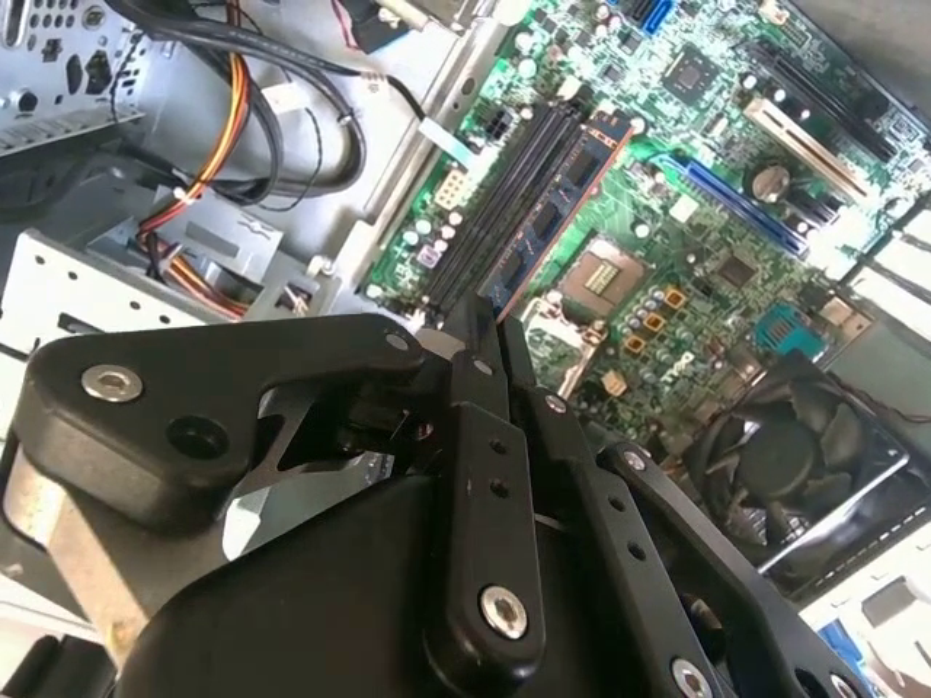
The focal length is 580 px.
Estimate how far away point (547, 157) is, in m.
0.305
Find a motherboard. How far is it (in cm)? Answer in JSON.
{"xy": [671, 181], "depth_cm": 31.8}
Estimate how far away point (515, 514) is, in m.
0.078
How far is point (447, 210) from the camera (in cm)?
31.8
